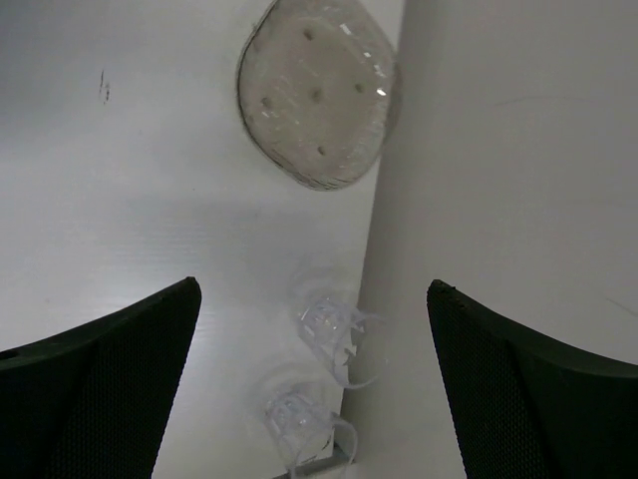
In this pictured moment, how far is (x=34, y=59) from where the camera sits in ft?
0.70

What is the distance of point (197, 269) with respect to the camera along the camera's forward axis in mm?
292

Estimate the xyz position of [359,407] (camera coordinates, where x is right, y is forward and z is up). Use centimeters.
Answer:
(3.4, 42.6, -18.7)

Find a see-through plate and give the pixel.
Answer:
(319,100)

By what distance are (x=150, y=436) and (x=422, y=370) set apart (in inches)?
11.46

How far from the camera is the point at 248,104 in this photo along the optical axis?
28.6 cm

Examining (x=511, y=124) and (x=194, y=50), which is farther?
(x=511, y=124)

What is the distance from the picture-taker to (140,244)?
26.6cm

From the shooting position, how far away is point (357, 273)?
1.248 ft

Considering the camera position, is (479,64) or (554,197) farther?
(479,64)

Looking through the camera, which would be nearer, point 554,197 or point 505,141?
point 554,197

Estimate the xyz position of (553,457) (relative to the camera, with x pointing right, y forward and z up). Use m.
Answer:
(0.040, 0.068, -0.039)

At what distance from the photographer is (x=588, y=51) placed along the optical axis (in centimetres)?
24.8

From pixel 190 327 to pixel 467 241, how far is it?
9.64 inches

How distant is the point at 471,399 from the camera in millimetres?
103

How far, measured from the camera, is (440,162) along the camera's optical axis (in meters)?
0.34

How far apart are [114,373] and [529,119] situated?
11.57 inches

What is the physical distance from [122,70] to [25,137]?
0.220 feet
